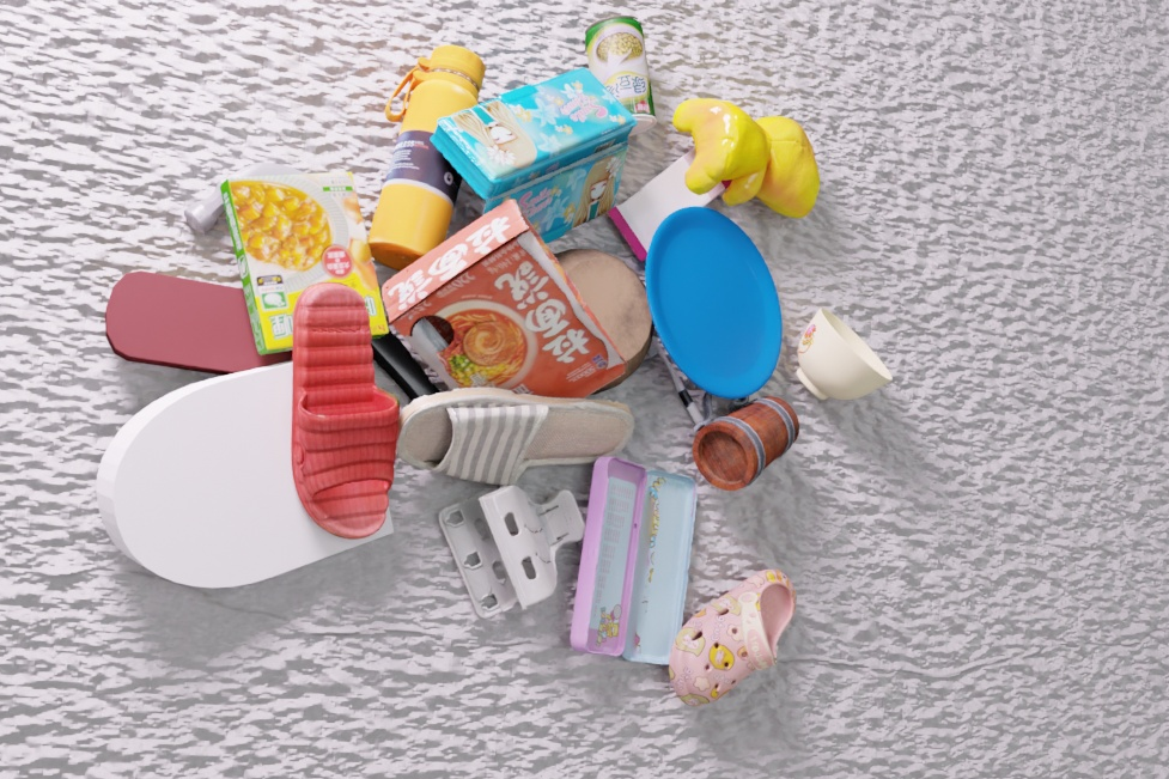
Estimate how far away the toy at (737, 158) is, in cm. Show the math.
Edge pixels: (671, 122), (816, 162)
Actual size parallel to the image plane ≈ 17.5 cm
Apparent size = sqrt((816 - 671)^2 + (162 - 122)^2) = 150 px
Focal length ≈ 1100 px
Depth = focal length * actual size / apparent size = 1100 * 17.5 / 150 = 128.3 cm
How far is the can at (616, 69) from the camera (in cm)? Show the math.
Edge pixels: (614, 17), (632, 136)
Actual size parallel to the image plane ≈ 13.6 cm
Apparent size = sqrt((632 - 614)^2 + (136 - 17)^2) = 120 px
Depth = focal length * actual size / apparent size = 1100 * 13.6 / 120 = 124.7 cm
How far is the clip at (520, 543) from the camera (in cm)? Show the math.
Edge pixels: (456, 566), (584, 520)
Actual size parallel to the image plane ≈ 14.0 cm
Apparent size = sqrt((584 - 456)^2 + (566 - 520)^2) = 136 px
Depth = focal length * actual size / apparent size = 1100 * 14.0 / 136 = 113.2 cm
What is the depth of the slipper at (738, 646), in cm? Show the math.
Edge pixels: (669, 679), (795, 598)
Actual size parallel to the image plane ≈ 16.5 cm
Apparent size = sqrt((795 - 669)^2 + (679 - 598)^2) = 150 px
Depth = focal length * actual size / apparent size = 1100 * 16.5 / 150 = 121.0 cm
